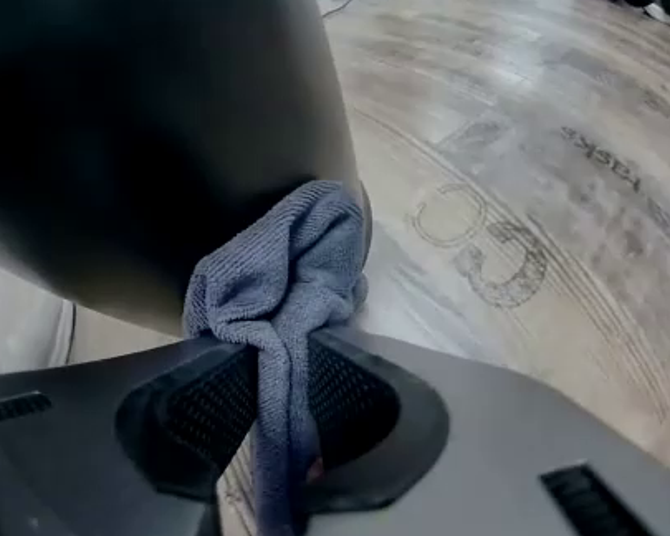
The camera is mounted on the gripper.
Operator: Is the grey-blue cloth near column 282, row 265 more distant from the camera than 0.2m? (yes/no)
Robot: No
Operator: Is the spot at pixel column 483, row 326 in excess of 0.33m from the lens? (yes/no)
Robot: No
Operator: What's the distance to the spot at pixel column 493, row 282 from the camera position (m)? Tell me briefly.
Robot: Somewhere near 0.169m.
